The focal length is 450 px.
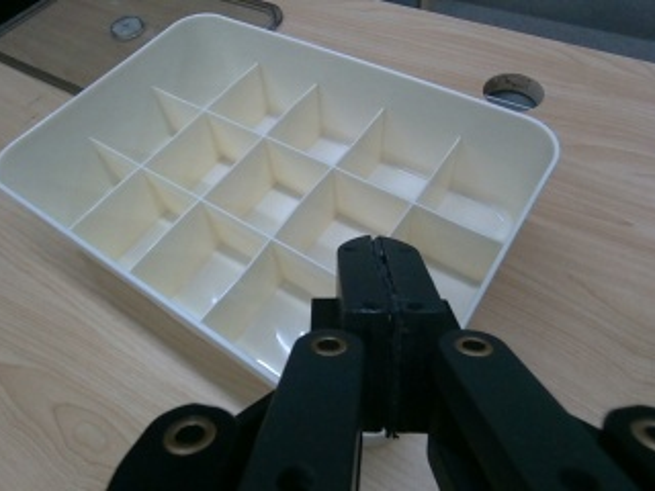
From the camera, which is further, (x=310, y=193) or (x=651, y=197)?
(x=651, y=197)

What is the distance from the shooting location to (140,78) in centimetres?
32.4

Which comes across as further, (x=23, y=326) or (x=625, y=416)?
(x=23, y=326)

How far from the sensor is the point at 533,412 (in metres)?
0.056

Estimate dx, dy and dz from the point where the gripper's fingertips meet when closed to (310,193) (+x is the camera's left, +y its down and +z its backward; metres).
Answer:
(0.021, -0.038, -0.160)

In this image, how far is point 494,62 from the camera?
0.391m

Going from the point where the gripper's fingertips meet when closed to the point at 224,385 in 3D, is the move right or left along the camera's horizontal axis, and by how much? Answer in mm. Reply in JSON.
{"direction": "left", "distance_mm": 71}

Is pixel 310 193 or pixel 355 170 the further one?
pixel 355 170

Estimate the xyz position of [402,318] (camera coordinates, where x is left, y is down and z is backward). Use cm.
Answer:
(-1.4, 1.3, -8.1)

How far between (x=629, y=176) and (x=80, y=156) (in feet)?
1.267

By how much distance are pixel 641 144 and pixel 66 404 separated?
1.396 feet

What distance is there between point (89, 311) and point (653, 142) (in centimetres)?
41.8

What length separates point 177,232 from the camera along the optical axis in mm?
271

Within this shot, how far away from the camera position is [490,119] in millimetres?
261

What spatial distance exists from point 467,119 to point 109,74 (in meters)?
0.242

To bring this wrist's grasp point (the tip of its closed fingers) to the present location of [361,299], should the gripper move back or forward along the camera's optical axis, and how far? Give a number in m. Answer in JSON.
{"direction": "back", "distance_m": 0.026}

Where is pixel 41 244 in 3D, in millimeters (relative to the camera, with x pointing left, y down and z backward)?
(212, -1, -333)

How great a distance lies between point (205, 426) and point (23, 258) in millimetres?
339

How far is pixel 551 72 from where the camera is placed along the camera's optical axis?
1.234 feet

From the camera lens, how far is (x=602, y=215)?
0.961 ft

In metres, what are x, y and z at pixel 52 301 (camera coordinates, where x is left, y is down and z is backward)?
(0.187, 0.038, -0.305)

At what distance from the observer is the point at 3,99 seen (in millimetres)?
439

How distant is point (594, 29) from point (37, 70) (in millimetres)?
711

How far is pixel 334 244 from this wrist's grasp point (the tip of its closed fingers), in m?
0.192

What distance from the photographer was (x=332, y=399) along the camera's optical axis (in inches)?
2.38

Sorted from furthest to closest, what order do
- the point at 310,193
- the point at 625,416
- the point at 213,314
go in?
the point at 310,193 → the point at 213,314 → the point at 625,416

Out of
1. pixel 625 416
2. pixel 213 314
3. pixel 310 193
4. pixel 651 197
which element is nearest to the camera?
pixel 625 416
